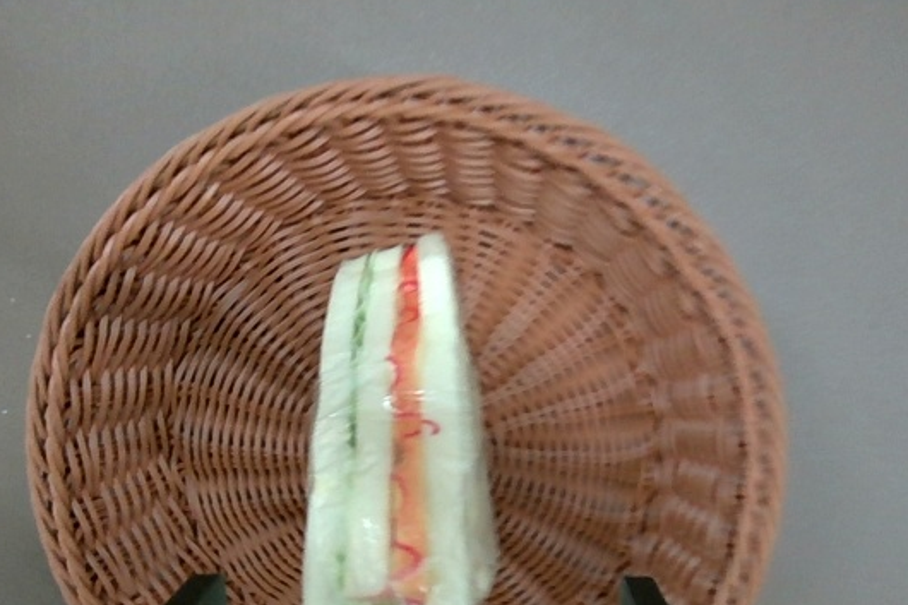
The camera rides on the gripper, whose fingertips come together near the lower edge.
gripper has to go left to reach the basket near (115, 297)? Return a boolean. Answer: True
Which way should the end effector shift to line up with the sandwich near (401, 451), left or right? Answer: left
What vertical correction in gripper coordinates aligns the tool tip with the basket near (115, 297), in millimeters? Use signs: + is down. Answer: -66
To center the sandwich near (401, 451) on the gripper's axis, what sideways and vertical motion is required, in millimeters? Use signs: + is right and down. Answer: -11, -21
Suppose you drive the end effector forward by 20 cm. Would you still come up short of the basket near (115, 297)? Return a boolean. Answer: False
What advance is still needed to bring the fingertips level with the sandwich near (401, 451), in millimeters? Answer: 46
